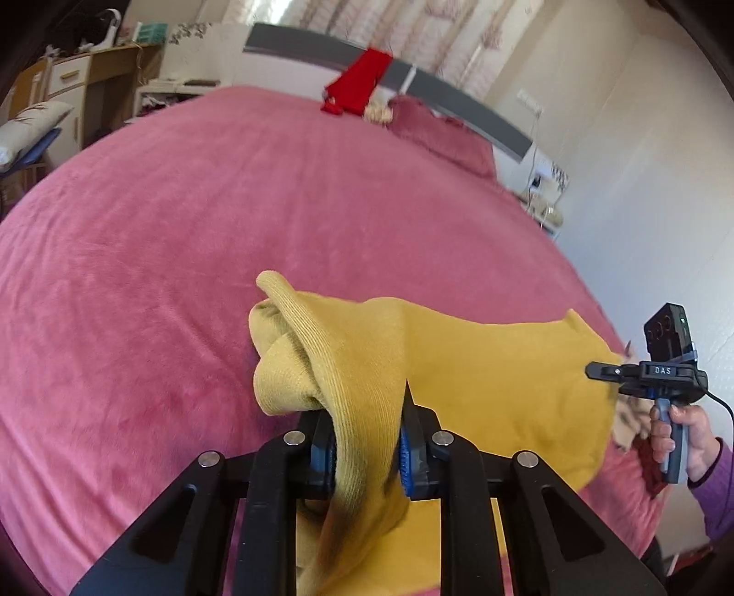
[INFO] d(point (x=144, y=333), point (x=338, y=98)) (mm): 1357
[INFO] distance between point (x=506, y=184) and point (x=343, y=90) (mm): 1138
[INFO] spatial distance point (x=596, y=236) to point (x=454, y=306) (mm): 1753
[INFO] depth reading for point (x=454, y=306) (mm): 350
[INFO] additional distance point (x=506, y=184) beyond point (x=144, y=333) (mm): 1334
